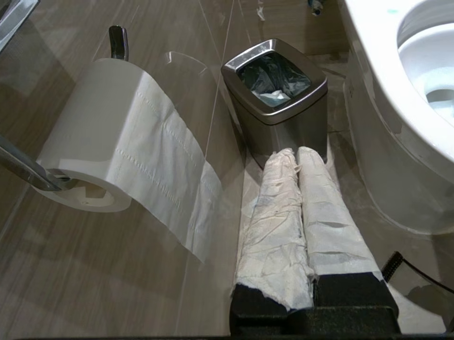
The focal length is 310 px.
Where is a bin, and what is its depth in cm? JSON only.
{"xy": [276, 81], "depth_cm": 80.9}
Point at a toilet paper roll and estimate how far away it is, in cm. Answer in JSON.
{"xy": [123, 145], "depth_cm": 21.4}
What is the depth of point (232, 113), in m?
0.83
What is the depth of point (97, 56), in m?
0.32
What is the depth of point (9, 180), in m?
0.22
